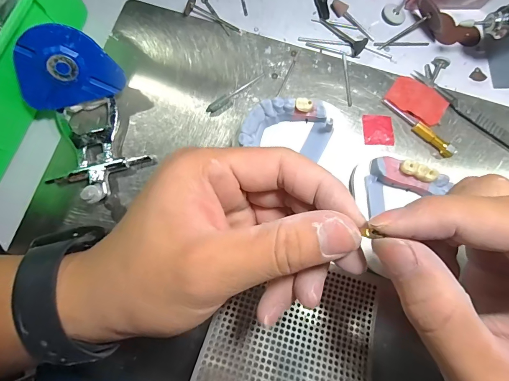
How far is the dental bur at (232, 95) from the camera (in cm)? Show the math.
Edge pixels: (206, 112), (263, 72)
Real size across the view: about 5.3 cm
Size in pixels = sqrt((263 - 206)^2 + (112 - 72)^2) = 70 px
Focal length: about 320 px
Depth = focal length * real size / size in pixels = 320 * 5.3 / 70 = 24.2 cm
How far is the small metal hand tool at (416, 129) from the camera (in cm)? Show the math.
Edge pixels: (382, 100), (452, 155)
Real size across the view: about 6.6 cm
Size in pixels = sqrt((452 - 382)^2 + (155 - 100)^2) = 89 px
Depth = focal length * real size / size in pixels = 320 * 6.6 / 89 = 23.7 cm
